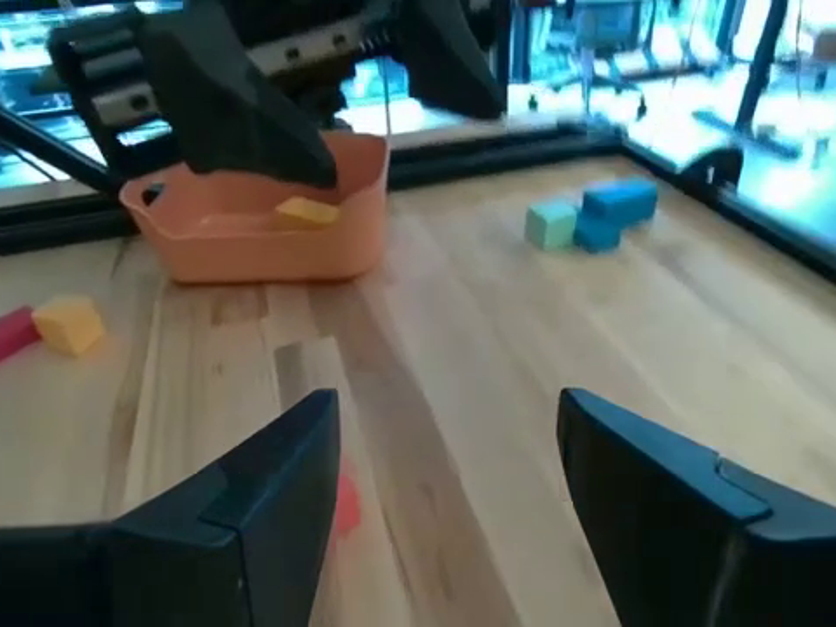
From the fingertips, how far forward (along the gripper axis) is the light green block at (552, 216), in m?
0.375 meters.
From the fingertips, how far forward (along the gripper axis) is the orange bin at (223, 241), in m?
0.323 meters.
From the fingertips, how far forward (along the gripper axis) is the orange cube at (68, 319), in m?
0.267 meters.
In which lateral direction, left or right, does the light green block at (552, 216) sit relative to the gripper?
Confirmed: right.
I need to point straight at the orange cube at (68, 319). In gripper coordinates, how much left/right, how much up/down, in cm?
Move the gripper 24.3 centimeters left and 8.4 centimeters down.
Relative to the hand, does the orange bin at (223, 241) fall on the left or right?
Confirmed: left.
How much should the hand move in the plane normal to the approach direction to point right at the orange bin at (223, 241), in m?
The alignment correction needed for the orange bin at (223, 241) in the gripper's frame is 0.147 meters left and 0.041 meters down.
